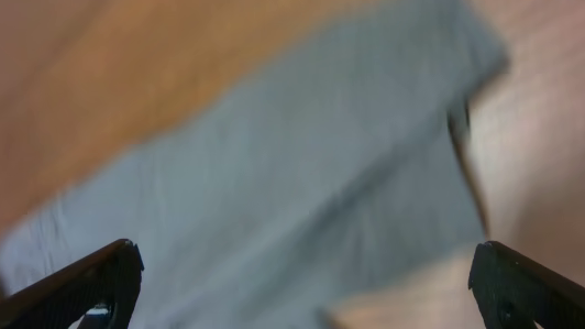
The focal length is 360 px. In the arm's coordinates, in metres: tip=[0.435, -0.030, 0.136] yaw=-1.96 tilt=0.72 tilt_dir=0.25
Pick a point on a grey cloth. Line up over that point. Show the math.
Grey cloth: pixel (283, 204)
Going straight down, the gripper lands at: (414, 212)
Offset right in the image ≈ -0.098 m
Offset up in the image ≈ 0.001 m
Image right, in the arm's axes = (cos(yaw), sin(yaw)) = (cos(-1.96), sin(-1.96)) = (-0.379, -0.925)
Image up, in the arm's axes = (-sin(yaw), cos(yaw)) = (0.925, -0.379)
Move = offset right × image right + offset up × image up = -0.098 × (-0.379, -0.925) + 0.001 × (0.925, -0.379) = (0.038, 0.090) m
New position = tip + move = (0.435, -0.030) + (0.038, 0.090) = (0.473, 0.060) m
Length of the move = √(0.038² + 0.090²) = 0.098 m
Lined up before the move (within 0.02 m)? 0.098 ≥ 0.02, so no
